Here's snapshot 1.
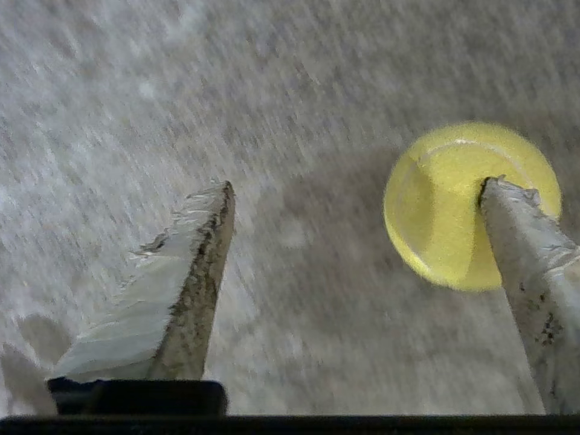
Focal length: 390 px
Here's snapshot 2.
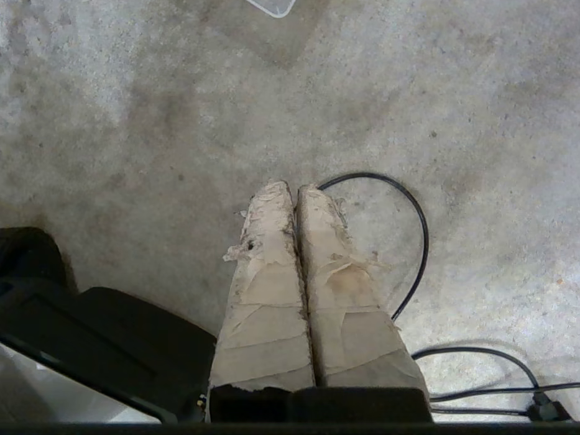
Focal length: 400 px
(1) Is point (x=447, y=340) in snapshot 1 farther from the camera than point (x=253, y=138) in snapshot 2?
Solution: No.
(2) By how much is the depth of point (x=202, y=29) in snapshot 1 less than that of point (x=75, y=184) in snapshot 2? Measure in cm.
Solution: 27.1cm.
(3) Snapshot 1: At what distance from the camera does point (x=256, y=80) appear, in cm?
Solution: 20.4cm.
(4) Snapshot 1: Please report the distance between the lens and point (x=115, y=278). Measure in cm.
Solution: 31.1cm.
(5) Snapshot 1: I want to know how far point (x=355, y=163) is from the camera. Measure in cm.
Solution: 19.7cm.
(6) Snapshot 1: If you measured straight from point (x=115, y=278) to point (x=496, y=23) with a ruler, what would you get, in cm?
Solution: 29.8cm.
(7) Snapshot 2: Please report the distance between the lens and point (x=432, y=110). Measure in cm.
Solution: 46.0cm.
